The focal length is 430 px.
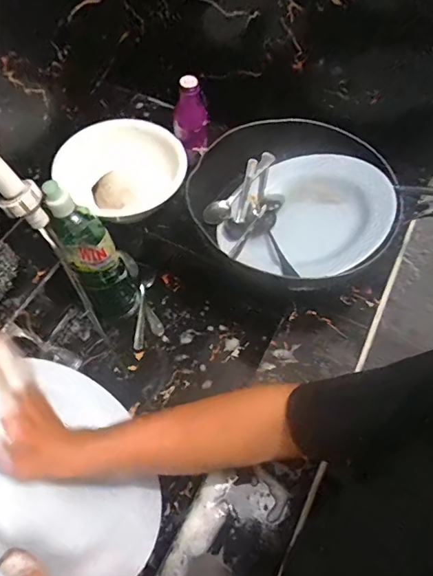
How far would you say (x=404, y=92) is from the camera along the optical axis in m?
0.658

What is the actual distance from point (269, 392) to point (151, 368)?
297mm

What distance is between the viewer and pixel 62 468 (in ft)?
1.351

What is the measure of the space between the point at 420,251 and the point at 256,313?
369mm

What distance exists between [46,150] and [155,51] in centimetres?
26.4

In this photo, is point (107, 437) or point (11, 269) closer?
point (107, 437)

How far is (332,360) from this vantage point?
0.580m

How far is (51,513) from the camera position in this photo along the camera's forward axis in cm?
41.3

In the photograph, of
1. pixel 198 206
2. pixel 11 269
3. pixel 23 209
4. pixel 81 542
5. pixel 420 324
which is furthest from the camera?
pixel 420 324

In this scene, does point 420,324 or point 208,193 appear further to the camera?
point 420,324

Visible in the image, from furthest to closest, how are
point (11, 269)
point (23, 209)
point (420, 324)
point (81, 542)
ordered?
point (420, 324), point (11, 269), point (81, 542), point (23, 209)

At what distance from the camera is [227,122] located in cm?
80.9

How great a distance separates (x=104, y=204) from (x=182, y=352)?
0.881 feet

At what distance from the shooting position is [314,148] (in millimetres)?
692

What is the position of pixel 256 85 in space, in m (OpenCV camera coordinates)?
(0.066, -0.334, 0.717)

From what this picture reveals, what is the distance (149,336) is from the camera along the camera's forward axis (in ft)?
2.319

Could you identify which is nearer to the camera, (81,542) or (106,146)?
(81,542)

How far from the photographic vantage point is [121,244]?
2.534 ft

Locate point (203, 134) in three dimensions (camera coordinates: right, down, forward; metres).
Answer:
(-0.021, -0.240, 0.674)

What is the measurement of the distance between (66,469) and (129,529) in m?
0.098

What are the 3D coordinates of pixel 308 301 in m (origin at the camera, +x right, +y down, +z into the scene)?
(0.132, 0.019, 0.625)

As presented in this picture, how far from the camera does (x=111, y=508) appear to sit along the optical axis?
45.4cm

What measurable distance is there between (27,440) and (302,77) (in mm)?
624
